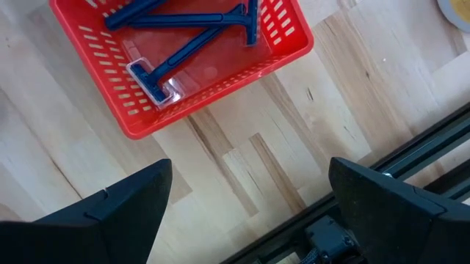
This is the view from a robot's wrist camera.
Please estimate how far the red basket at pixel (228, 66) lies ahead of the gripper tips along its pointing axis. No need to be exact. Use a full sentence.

Ignoring sideways offset, the red basket at pixel (228, 66) is ahead of the fingertips along the gripper's pointing direction by 5 inches.

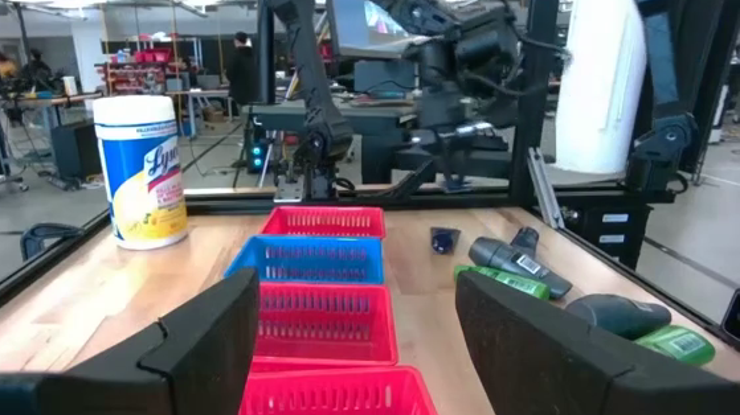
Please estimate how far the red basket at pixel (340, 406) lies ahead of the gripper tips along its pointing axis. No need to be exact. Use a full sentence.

Ignoring sideways offset, the red basket at pixel (340, 406) is ahead of the fingertips along the gripper's pointing direction by 5 inches.

